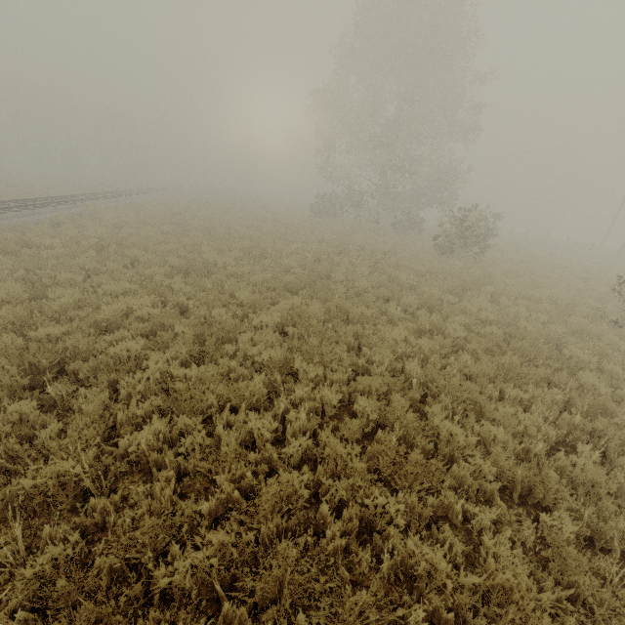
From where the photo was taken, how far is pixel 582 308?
10992 mm

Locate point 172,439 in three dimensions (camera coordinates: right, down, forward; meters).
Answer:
(-1.88, 1.71, 4.20)

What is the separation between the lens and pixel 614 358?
7.29 m

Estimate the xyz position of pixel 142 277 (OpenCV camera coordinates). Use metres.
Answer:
(-5.29, -1.08, 9.70)

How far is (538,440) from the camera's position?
5008 millimetres

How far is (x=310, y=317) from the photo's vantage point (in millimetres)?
7824

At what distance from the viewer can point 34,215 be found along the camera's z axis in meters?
16.2

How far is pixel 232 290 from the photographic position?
9.56 metres

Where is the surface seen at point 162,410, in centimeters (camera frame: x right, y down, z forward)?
(-222, 145, 463)

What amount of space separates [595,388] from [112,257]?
1447cm

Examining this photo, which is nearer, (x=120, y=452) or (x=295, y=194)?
(x=120, y=452)

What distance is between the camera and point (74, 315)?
7.02m

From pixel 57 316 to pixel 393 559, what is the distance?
7.82 m

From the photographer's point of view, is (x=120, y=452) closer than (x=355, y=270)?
Yes

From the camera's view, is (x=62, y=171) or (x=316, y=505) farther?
(x=62, y=171)

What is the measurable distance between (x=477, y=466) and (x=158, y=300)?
7807mm

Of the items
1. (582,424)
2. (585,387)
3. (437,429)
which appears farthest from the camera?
(585,387)

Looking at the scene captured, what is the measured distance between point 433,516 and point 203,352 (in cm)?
490

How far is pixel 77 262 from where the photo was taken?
10062mm

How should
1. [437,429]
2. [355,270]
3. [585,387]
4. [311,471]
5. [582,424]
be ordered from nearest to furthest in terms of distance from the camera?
[311,471] < [437,429] < [582,424] < [585,387] < [355,270]

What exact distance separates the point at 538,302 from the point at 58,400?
14.3 m
